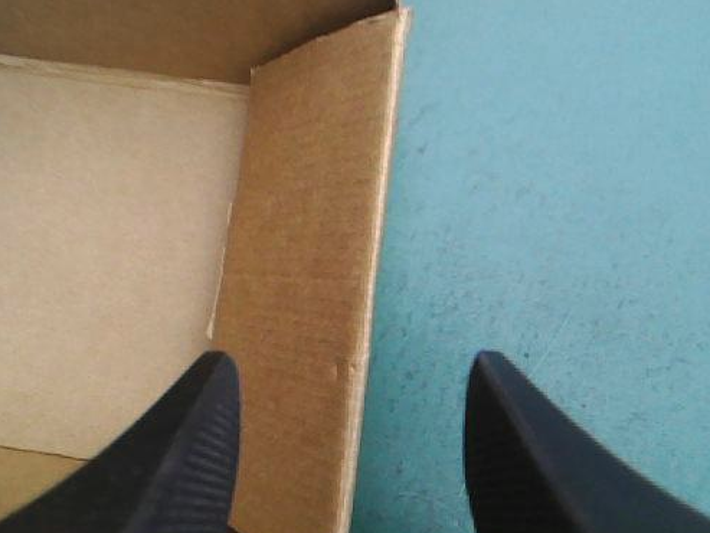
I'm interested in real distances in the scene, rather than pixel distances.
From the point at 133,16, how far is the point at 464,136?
6.14 inches

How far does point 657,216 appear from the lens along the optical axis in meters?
0.33

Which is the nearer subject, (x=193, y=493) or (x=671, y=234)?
(x=193, y=493)

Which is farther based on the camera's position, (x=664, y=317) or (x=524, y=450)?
(x=664, y=317)

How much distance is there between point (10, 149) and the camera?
337 millimetres

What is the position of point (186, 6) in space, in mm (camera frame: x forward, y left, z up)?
(266, 65, 100)

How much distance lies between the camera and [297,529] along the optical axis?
0.23 meters

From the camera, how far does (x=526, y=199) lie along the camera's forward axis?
0.33 metres

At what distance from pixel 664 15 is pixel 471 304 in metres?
0.17

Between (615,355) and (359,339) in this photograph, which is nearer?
(359,339)

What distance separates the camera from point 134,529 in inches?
2.82

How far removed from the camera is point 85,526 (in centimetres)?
7.2

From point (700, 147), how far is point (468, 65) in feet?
0.37

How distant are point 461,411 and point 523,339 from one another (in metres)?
0.04

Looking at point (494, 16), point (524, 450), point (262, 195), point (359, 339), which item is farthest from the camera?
point (494, 16)

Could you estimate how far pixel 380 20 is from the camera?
23.0 cm

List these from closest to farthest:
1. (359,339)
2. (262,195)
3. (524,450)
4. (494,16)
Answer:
(524,450), (359,339), (262,195), (494,16)

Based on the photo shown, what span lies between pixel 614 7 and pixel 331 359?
23.1 cm

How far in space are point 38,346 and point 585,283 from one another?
0.814 ft

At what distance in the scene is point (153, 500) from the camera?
77 millimetres

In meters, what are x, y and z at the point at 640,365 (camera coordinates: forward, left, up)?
(0.319, -0.124, -0.043)

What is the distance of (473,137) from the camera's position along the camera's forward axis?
1.094ft

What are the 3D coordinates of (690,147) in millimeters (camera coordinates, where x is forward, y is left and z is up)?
(330, -154, 55)
